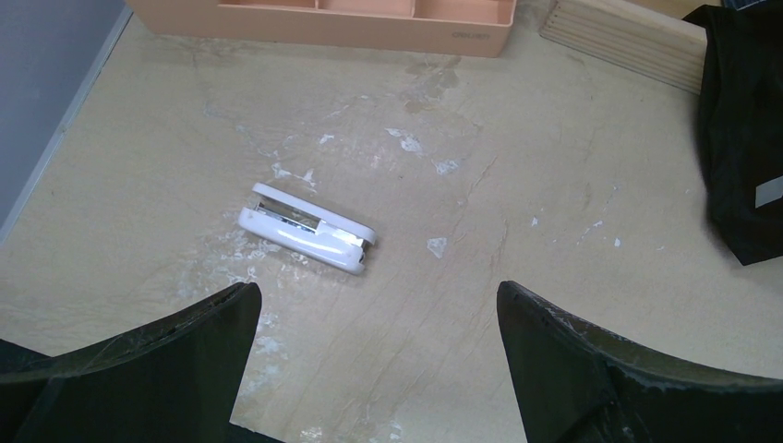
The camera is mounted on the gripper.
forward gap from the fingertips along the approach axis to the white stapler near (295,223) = 123 mm
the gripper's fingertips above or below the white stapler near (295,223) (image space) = Below
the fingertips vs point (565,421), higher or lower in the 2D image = Higher
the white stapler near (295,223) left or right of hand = Left
